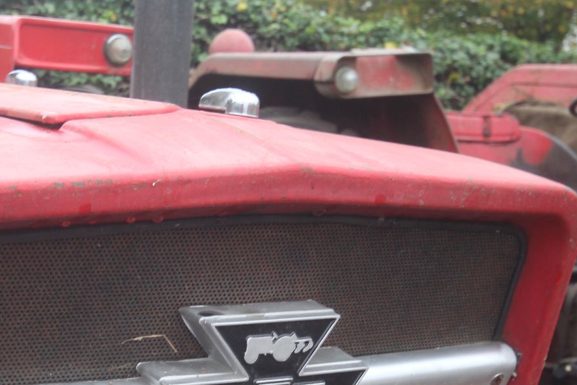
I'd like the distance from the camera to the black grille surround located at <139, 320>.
Approximately 102.9 centimeters.
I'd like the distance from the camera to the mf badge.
Approximately 102.1 centimeters.
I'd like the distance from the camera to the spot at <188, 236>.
Approximately 102.3 centimeters.
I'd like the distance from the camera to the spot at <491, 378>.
Approximately 121.1 centimeters.
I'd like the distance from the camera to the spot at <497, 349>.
Approximately 120.9 centimeters.
